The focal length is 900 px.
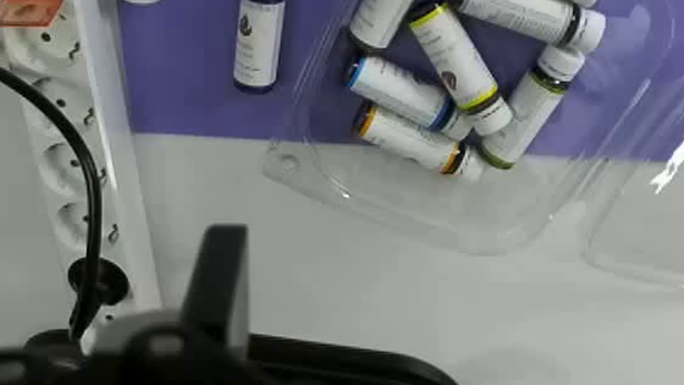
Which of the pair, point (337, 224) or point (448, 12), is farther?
point (337, 224)

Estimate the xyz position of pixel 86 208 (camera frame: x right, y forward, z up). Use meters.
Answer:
(-0.159, 0.555, -0.010)

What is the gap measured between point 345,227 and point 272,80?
126mm

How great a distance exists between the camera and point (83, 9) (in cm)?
46.9

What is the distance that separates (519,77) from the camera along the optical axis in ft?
1.65

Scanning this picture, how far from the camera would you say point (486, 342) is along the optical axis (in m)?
0.63

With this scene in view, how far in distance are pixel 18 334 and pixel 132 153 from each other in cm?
20.2

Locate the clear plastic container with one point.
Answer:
(474, 242)

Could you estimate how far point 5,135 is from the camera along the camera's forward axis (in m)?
0.56

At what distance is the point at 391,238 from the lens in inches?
23.04

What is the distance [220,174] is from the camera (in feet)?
1.86

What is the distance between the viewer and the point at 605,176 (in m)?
0.54

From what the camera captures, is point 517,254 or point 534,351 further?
point 534,351

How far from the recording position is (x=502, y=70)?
0.50m

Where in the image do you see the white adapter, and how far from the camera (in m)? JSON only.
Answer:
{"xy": [89, 83], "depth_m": 0.490}

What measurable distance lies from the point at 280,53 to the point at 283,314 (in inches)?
8.09

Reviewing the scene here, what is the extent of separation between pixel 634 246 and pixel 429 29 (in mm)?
210

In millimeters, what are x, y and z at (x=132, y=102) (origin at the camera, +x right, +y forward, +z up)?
(-127, 539, 55)

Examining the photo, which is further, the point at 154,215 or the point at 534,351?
the point at 534,351
